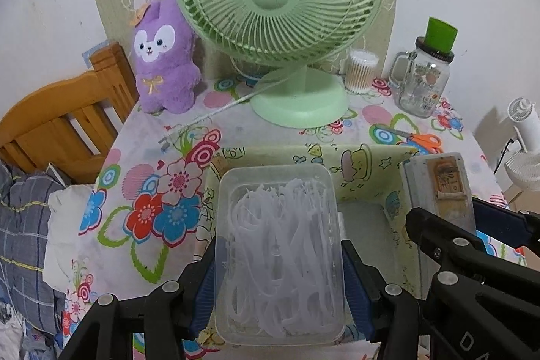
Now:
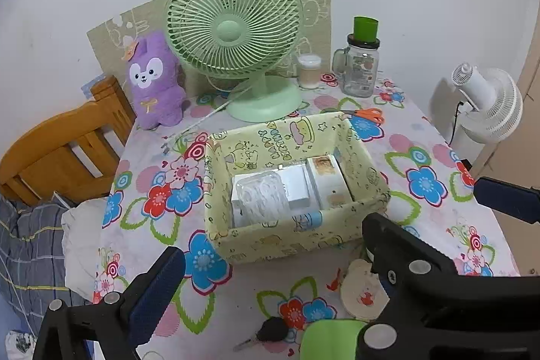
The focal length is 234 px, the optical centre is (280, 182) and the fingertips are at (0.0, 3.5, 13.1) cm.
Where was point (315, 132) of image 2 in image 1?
[373, 168]
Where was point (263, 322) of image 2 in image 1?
out of view
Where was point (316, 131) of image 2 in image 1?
[375, 167]
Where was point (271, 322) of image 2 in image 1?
out of view
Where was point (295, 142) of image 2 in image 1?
[343, 177]
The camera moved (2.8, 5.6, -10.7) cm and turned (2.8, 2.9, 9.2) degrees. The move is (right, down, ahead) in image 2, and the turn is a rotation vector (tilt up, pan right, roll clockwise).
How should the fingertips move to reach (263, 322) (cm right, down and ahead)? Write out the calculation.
In image 1: out of view, so can't triangulate
Estimated depth ~ 24.6 cm
Right of the camera ~ -2.0 cm
Down from the camera ~ 16.9 cm
From the fingertips = (right, down, depth) - fingertips = (-2.0, 16.9, 24.6) - (0.0, 3.5, 13.1) = (-2.0, 13.4, 11.5) cm
Between the fingers? no
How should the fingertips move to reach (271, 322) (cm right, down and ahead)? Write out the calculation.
In image 1: out of view, so can't triangulate
Estimated depth ~ 23.9 cm
Right of the camera ~ -1.0 cm
Down from the camera ~ 16.5 cm
From the fingertips = (right, down, depth) - fingertips = (-1.0, 16.5, 23.9) - (0.0, 3.5, 13.1) = (-1.0, 13.0, 10.8) cm
Between the fingers? no
